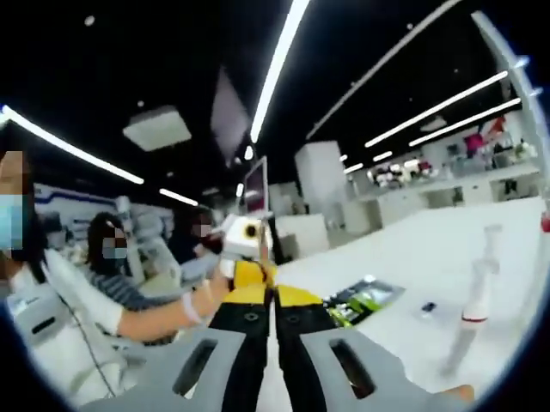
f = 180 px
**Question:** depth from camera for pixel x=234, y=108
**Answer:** Around 688 millimetres

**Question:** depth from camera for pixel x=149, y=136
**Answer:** Around 2305 millimetres

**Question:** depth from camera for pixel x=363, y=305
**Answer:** Around 249 millimetres

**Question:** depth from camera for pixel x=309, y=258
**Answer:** Around 626 millimetres

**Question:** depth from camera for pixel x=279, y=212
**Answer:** Around 5341 millimetres

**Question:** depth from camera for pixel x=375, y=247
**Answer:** Around 527 millimetres

